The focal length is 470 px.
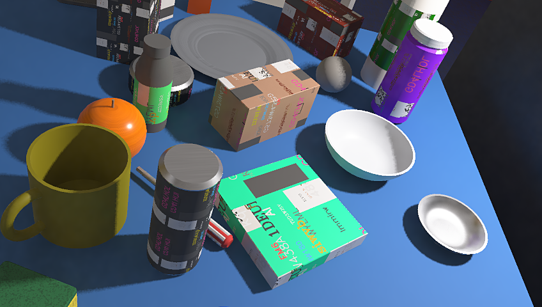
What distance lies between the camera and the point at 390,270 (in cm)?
53.3

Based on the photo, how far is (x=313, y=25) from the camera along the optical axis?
80.5cm

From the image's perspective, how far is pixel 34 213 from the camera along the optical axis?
0.445m

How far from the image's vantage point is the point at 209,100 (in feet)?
2.186

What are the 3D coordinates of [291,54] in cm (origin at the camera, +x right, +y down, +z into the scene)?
(3.4, -16.5, 78.5)

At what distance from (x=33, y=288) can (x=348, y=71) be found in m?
0.518

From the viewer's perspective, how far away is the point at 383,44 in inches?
29.88

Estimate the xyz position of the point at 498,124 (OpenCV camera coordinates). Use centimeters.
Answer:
(39.4, -5.0, 81.7)

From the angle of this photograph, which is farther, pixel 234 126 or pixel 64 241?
pixel 234 126

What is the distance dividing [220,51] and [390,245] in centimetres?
40.2

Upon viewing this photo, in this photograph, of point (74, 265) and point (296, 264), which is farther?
point (296, 264)

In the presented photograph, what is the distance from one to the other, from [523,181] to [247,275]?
0.487 m

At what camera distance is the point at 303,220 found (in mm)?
522

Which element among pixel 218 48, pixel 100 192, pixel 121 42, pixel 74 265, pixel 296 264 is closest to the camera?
pixel 100 192

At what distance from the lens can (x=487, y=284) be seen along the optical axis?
0.555 meters

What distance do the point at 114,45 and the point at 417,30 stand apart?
41.9 cm

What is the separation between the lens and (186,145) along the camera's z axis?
400 mm

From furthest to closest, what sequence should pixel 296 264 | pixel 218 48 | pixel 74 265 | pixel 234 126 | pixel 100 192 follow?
pixel 218 48, pixel 234 126, pixel 296 264, pixel 74 265, pixel 100 192

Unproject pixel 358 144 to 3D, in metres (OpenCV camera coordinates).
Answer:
(0.126, -0.013, 0.676)

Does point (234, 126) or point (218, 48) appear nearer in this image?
point (234, 126)

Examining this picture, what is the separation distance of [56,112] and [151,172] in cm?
14.4

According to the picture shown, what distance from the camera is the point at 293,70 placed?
643mm

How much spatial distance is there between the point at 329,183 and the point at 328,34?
30.3 centimetres
